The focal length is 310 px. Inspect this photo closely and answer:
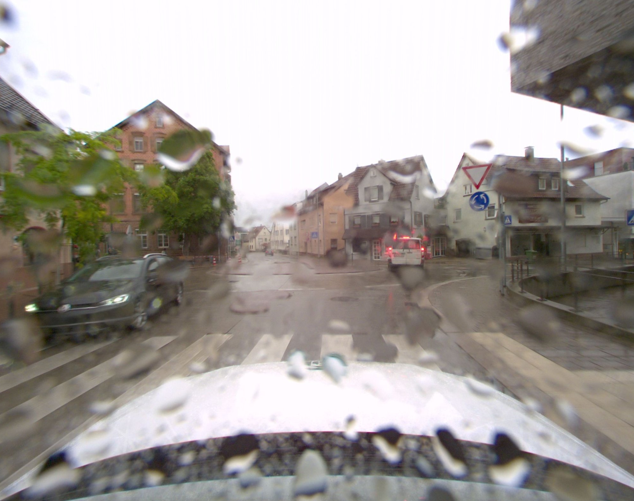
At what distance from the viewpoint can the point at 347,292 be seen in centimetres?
977

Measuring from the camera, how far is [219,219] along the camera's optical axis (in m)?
31.9

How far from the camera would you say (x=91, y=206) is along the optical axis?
8412 mm

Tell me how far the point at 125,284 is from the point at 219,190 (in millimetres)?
26304

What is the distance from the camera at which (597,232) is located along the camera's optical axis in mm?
29422

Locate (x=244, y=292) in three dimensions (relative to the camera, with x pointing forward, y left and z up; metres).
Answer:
(10.16, 2.36, -1.36)

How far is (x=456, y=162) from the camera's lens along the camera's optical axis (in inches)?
364

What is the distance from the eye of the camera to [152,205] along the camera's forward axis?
26829 mm

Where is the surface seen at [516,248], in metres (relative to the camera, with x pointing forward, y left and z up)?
(26.89, -17.29, 0.22)

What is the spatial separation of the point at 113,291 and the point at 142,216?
25805 mm

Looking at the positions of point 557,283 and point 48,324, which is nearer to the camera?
point 48,324

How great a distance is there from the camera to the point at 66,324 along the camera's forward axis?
16.8ft

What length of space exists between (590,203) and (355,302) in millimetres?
32988

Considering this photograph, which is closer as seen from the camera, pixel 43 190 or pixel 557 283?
pixel 43 190

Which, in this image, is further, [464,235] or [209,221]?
[464,235]

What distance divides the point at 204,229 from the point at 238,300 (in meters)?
25.2

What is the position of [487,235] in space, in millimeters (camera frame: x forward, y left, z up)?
(28556, -15636, 1418)

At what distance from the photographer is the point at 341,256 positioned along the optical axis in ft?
123

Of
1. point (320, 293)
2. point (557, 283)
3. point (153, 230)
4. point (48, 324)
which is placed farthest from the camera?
point (153, 230)

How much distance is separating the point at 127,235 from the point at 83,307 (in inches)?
1113

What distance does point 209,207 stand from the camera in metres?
26.7

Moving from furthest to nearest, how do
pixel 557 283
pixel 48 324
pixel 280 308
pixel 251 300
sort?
pixel 557 283 > pixel 251 300 > pixel 280 308 > pixel 48 324

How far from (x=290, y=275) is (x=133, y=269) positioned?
7.55m
